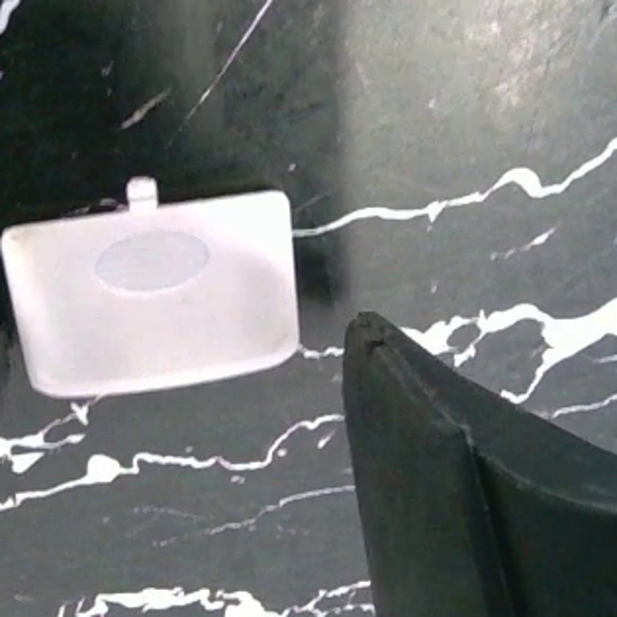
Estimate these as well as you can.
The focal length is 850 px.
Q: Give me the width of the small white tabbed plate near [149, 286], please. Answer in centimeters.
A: That'd be about 4.8 centimeters.
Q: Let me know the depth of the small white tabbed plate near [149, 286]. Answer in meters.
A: Approximately 0.145 meters.
